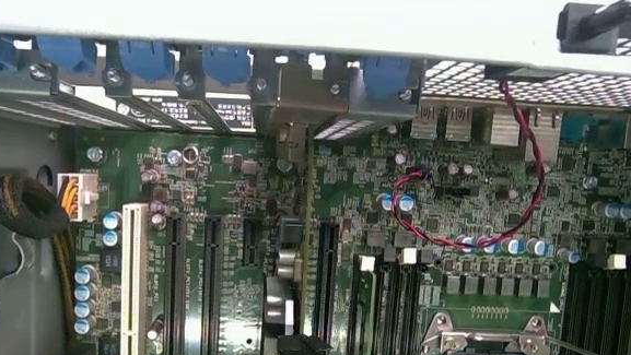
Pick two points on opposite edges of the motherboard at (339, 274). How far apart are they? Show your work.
Real size ≈ 27.1 cm
Opposite edges: (79, 274), (570, 274)
Size in the image = 570 − 79 = 491 px
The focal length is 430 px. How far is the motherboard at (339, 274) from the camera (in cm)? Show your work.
Distance = focal length × real size / size in the image = 430 × 27.1 / 491 = 23.7 cm
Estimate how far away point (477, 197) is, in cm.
23.6
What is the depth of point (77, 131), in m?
0.22
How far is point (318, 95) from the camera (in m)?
0.12
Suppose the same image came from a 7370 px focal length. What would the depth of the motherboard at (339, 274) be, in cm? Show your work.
Distance = focal length × real size / size in the image = 7370 × 27.1 / 491 = 406.8 cm
